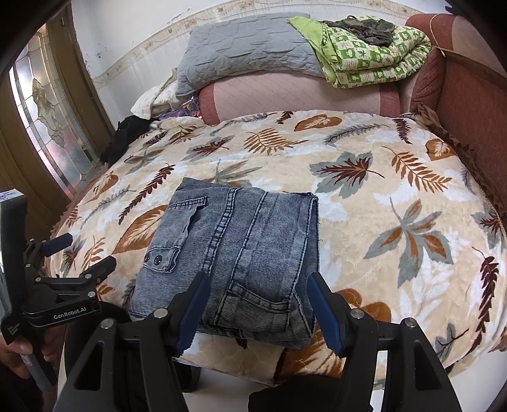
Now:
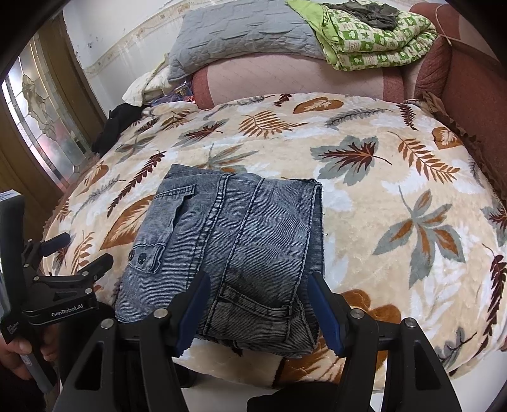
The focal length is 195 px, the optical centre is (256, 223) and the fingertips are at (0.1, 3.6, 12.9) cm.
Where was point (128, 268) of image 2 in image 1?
[143, 269]
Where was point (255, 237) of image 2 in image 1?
[260, 241]
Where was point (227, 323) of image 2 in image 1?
[235, 314]
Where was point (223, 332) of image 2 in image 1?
[231, 321]
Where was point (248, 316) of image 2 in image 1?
[253, 308]
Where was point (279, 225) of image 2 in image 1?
[280, 232]
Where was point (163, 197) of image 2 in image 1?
[176, 207]
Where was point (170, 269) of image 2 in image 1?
[185, 269]
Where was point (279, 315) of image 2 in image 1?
[280, 308]
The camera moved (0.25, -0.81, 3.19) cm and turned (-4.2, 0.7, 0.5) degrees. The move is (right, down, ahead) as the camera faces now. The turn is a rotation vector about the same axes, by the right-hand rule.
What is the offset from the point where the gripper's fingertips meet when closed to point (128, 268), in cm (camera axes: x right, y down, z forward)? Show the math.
Match in image 1: (143, 269)
Lens distortion: too large to triangulate
Depth by eye ≈ 19.5 cm
Right of the camera ≈ -15.7 cm
Down from the camera ≈ 5.4 cm
Offset = (right, down, depth) − fingertips = (-15.7, 5.4, 19.5) − (0.1, 3.6, 12.9) = (-15.8, 1.8, 6.6) cm
Between the fingers? no
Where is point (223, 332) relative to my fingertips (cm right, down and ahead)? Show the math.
Match in image 1: (231, 321)
Lens distortion: too large to triangulate
Depth by eye ≈ 13.7 cm
Right of the camera ≈ -2.7 cm
Down from the camera ≈ 8.7 cm
Offset = (right, down, depth) − fingertips = (-2.7, 8.7, 13.7) − (0.1, 3.6, 12.9) = (-2.8, 5.1, 0.8) cm
Between the fingers? no
